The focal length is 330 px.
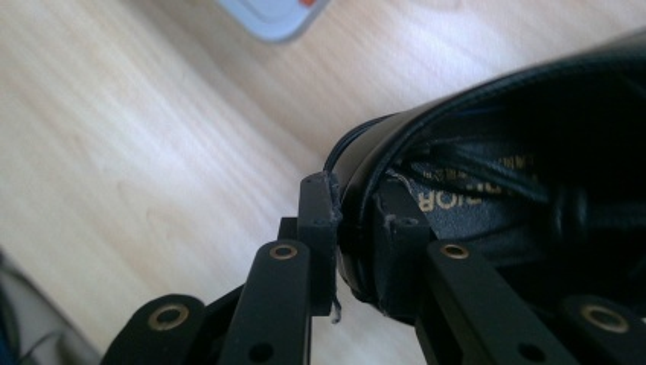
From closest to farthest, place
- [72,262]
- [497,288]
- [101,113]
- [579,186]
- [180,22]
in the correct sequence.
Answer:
1. [497,288]
2. [579,186]
3. [180,22]
4. [101,113]
5. [72,262]

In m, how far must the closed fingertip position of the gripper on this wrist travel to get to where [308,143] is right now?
0.093

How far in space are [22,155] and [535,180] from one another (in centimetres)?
34.8

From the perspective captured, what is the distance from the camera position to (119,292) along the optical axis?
0.250 metres

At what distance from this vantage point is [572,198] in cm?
16.9

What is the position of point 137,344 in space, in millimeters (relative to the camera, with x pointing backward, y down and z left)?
(-51, 25, 29)

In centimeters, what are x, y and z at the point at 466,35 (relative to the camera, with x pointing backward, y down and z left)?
(-17.1, -7.6, -7.5)

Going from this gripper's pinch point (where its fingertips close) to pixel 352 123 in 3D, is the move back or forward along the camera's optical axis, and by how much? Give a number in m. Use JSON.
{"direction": "forward", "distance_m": 0.079}

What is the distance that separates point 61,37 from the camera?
224 mm

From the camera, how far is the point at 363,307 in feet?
0.682

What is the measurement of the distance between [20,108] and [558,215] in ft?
1.179

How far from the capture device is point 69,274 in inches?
10.16

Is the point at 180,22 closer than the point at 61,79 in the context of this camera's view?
Yes

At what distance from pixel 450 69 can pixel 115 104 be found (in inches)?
8.43

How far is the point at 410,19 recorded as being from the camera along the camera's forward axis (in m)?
0.175

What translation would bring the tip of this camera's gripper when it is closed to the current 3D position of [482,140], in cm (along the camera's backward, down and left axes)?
(-5.8, -2.8, -7.4)

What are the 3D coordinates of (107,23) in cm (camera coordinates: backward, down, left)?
(-21.5, -10.4, 14.0)

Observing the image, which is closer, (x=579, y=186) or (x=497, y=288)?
(x=497, y=288)

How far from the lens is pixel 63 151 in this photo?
0.239 meters

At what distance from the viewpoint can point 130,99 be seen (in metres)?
0.220

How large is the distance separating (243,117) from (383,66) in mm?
89

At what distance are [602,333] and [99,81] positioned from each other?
27.6 centimetres

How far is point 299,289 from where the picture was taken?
61 millimetres

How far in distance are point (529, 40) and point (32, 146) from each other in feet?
1.090

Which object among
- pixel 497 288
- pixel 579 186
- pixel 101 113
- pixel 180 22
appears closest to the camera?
pixel 497 288

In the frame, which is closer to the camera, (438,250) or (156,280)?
(438,250)

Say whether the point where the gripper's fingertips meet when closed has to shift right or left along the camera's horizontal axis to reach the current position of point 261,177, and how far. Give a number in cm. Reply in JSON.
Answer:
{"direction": "left", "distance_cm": 4.7}
